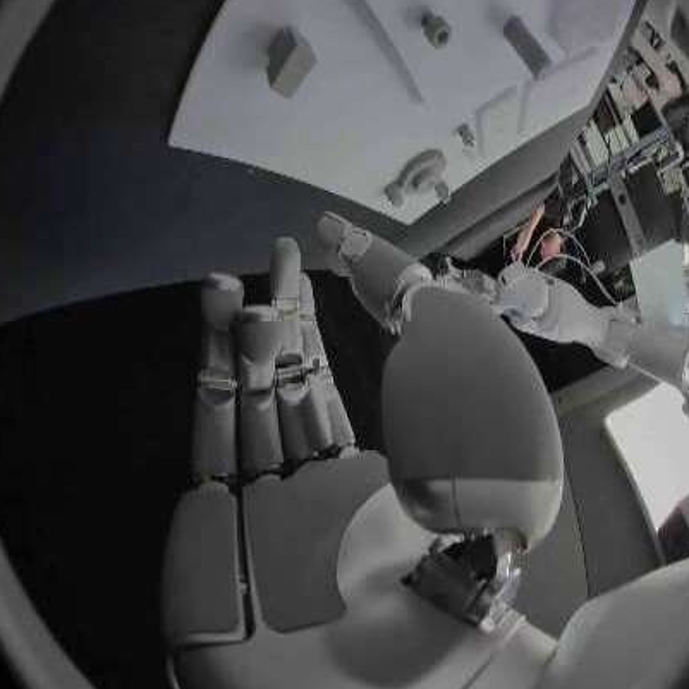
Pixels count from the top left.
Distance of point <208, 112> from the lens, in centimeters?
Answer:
Looks like 8.7 centimeters.
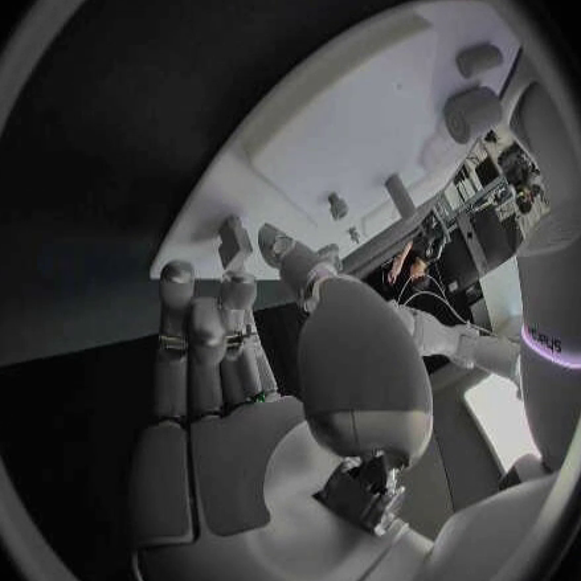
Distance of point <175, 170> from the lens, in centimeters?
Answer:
Looks like 7.0 centimeters.
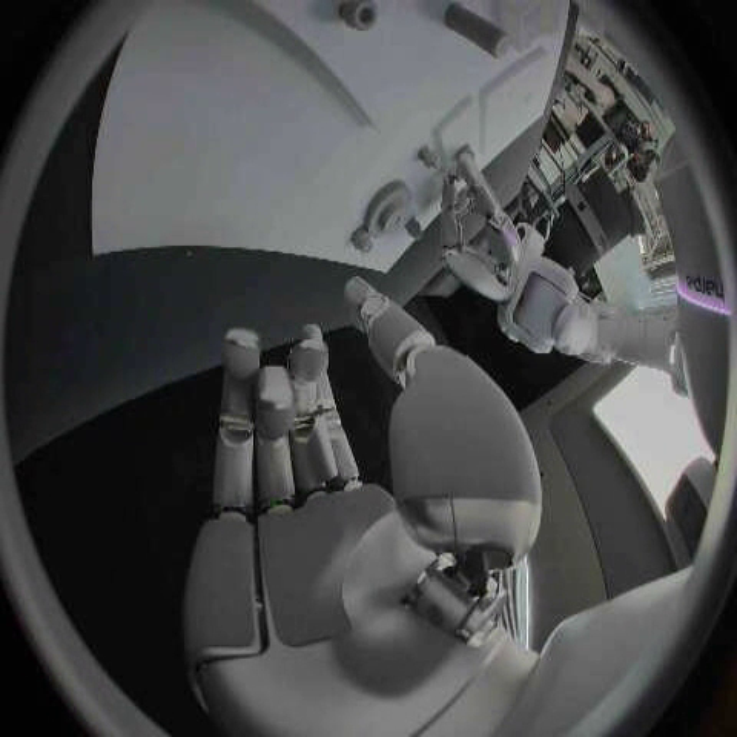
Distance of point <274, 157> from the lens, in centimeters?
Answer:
Looks like 9.3 centimeters.
